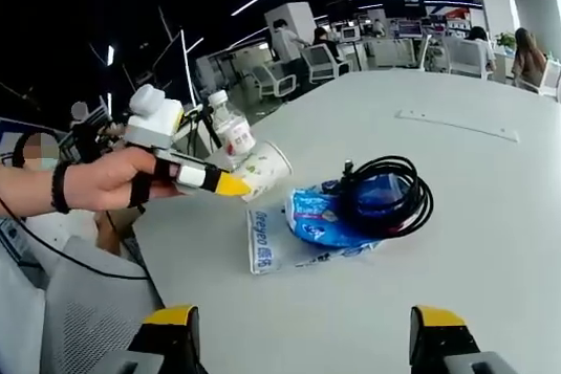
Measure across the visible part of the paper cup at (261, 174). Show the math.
Real size ≈ 5.2 cm
Endpoints: (248, 156), (271, 187)
Size in the image = √((271 − 248)² + (187 − 156)²) = 39 px
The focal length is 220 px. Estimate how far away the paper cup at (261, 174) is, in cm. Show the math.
Depth = focal length × real size ÷ size in the image = 220 × 5.2 ÷ 39 = 29.3 cm
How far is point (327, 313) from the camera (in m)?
0.187
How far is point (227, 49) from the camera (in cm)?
397.2
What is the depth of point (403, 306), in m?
0.168
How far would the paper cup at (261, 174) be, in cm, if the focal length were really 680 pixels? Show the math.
Depth = focal length × real size ÷ size in the image = 680 × 5.2 ÷ 39 = 90.7 cm
